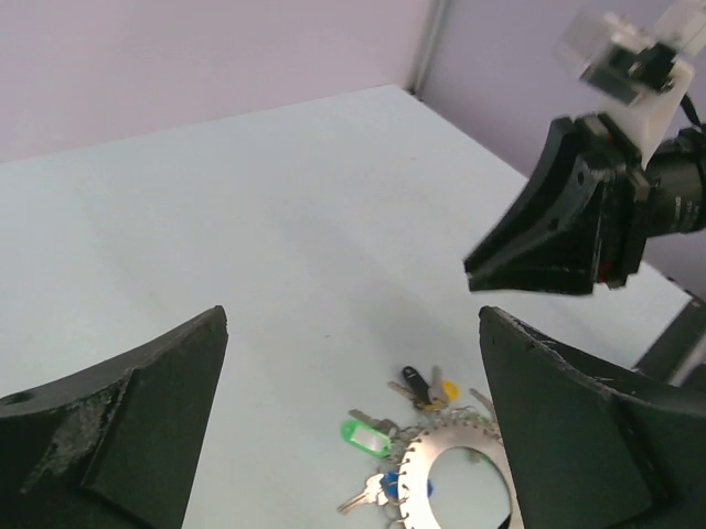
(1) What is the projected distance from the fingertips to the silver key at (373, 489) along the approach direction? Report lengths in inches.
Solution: 0.4 inches ahead.
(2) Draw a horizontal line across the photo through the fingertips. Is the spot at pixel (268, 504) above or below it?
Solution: The spot at pixel (268, 504) appears below the fingertips in the photo.
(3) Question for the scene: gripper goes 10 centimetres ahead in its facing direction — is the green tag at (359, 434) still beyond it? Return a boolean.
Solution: False
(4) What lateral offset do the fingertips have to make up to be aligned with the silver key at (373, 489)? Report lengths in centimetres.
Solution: That's 1.7 centimetres to the right.
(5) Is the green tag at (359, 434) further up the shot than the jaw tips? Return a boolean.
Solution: False.
